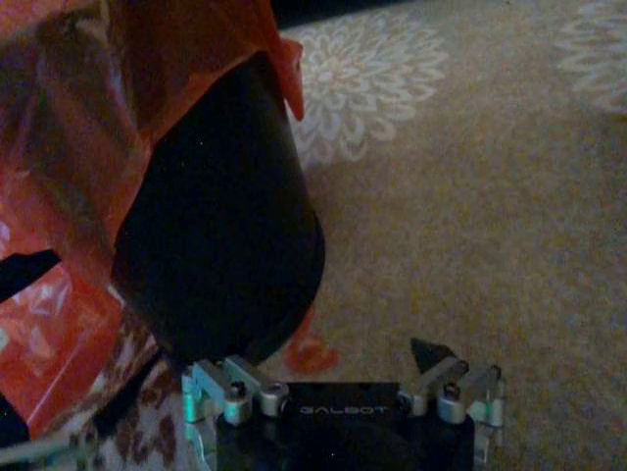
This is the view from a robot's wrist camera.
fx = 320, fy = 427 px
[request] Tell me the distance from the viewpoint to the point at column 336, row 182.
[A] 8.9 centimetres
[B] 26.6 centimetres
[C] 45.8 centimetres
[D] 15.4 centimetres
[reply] C
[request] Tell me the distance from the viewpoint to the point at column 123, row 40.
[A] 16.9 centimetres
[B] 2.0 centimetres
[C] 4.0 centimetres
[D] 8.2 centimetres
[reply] A
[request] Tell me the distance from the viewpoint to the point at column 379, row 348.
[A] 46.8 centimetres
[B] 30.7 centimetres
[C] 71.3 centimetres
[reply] B
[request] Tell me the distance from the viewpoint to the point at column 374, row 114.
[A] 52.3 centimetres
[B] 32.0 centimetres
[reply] A
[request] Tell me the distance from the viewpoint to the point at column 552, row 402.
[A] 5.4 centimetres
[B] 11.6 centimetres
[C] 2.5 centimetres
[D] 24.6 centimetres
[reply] D
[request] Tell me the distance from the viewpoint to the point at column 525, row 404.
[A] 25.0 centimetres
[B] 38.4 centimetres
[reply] A
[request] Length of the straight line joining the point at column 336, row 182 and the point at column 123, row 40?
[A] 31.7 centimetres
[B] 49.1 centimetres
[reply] A
